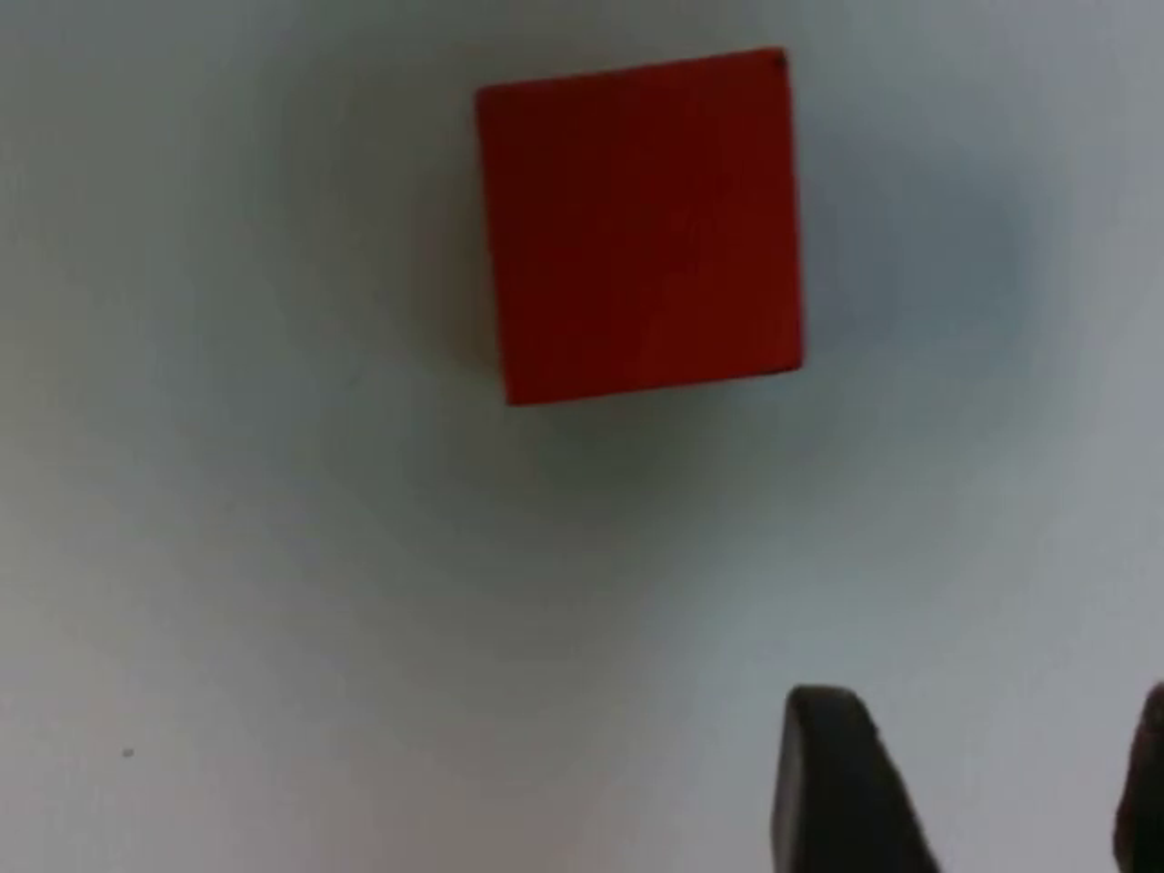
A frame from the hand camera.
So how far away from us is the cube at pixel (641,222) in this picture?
17.8 cm
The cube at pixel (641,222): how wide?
5.0 cm
